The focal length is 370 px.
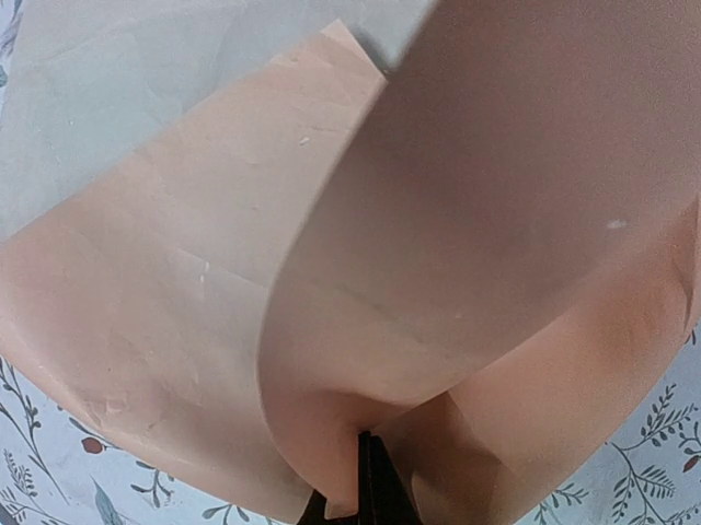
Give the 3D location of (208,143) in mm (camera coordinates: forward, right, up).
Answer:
(99, -42, 34)

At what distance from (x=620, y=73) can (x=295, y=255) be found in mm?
133

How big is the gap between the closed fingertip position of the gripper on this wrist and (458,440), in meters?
0.032

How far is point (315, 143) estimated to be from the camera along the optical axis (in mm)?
101

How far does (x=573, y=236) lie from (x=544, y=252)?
0.039 ft

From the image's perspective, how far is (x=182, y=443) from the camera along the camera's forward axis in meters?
0.102

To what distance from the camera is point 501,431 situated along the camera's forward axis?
0.102 meters

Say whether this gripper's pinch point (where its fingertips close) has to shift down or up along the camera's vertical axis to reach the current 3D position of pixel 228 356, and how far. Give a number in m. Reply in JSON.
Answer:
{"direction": "up", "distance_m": 0.024}

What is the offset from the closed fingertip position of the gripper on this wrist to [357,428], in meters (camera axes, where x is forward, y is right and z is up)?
(0.010, 0.000, 0.003)

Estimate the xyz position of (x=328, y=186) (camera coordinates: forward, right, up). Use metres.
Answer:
(0.102, -0.007, 0.020)

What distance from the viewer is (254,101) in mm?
99

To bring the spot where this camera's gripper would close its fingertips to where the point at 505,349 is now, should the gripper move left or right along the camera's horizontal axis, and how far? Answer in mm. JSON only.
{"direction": "right", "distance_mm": 45}

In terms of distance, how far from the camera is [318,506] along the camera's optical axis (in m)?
0.061

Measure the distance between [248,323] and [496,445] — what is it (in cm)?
8.5

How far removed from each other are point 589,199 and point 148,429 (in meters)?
0.163

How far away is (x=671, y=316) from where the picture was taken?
0.339 ft

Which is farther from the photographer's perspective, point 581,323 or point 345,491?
point 581,323

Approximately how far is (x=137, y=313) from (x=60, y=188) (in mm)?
52

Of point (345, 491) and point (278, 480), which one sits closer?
point (345, 491)

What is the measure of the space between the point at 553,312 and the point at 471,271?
3.1 centimetres

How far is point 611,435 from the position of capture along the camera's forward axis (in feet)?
0.332

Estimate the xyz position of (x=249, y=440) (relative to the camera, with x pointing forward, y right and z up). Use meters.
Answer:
(0.104, -0.032, -0.056)

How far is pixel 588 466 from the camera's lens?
0.101 m

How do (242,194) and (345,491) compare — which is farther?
(242,194)

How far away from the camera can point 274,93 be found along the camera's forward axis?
0.326ft
